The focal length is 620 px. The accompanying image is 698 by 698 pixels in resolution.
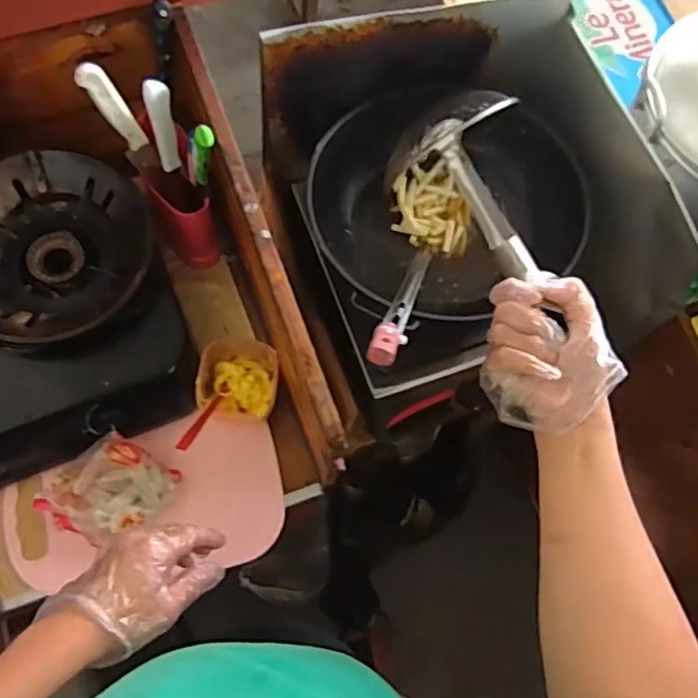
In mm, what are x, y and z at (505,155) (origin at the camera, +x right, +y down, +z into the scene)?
(199, -248, 802)

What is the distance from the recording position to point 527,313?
504 millimetres

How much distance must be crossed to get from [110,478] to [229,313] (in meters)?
0.28

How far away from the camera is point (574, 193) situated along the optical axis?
75.5cm

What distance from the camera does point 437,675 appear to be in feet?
4.49

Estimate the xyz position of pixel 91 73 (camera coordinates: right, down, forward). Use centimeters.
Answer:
(-26.9, -28.7, 63.6)

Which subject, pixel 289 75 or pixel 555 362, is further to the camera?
pixel 289 75

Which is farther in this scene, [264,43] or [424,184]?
[424,184]

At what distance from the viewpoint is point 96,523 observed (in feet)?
2.41

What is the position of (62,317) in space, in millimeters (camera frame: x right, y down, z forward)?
(-349, -39, 737)

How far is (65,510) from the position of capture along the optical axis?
726mm

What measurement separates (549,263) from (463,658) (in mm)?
990

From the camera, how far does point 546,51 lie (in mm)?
775

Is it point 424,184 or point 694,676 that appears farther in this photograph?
point 424,184

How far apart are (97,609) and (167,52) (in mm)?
613

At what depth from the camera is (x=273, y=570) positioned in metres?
1.05

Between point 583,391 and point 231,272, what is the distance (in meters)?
0.55

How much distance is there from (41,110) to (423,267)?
0.51 meters

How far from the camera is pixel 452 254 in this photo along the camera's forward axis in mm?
811

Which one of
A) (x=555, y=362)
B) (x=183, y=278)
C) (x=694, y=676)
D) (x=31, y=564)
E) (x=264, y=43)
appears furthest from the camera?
(x=183, y=278)

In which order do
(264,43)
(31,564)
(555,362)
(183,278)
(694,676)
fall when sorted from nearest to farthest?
(694,676), (555,362), (264,43), (31,564), (183,278)

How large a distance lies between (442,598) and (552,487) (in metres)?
1.01

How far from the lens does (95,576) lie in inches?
19.36
